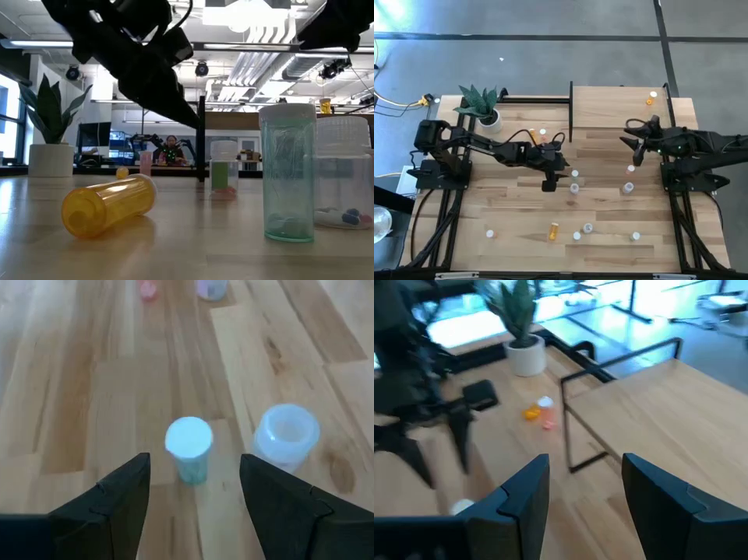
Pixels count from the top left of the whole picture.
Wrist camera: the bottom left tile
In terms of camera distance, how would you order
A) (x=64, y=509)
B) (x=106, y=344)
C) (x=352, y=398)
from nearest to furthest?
1. (x=64, y=509)
2. (x=352, y=398)
3. (x=106, y=344)

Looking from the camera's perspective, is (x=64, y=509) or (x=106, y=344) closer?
(x=64, y=509)

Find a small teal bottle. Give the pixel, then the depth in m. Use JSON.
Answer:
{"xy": [188, 449], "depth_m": 0.142}

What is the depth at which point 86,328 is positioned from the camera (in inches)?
11.23

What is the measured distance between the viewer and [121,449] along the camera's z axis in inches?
8.17

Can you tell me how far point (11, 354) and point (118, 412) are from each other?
0.157m

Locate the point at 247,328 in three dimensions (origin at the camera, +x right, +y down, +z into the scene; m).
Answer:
(0.063, -0.096, 0.267)

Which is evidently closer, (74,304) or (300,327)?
(300,327)

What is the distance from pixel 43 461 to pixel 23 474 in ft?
0.060

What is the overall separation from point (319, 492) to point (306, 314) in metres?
0.255

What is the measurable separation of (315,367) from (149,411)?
15.8 centimetres

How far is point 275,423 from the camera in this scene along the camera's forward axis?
147 mm

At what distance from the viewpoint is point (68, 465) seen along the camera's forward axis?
20.3 cm

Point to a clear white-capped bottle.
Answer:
[286, 434]

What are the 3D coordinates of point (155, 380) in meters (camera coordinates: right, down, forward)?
(-0.030, -0.038, 0.241)

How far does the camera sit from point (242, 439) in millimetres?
206

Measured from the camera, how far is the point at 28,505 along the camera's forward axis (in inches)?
7.44

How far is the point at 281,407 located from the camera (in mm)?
150

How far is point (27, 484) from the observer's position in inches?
7.76
